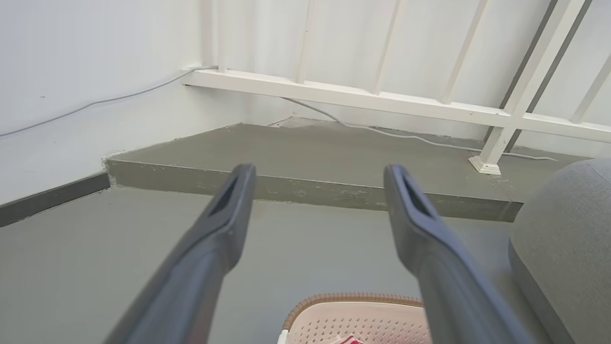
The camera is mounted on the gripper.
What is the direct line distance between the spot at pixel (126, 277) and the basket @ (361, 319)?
I'd say 42.1 centimeters.
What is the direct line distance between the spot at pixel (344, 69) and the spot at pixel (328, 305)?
I'd say 75.5 centimeters.
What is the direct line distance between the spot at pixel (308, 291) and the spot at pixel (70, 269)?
I'd say 43.5 centimeters.
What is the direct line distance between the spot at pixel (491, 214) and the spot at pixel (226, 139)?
I'd say 74.1 centimeters.
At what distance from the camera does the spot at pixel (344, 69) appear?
Around 100.9 centimeters.
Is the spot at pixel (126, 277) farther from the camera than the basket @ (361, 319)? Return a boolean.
true
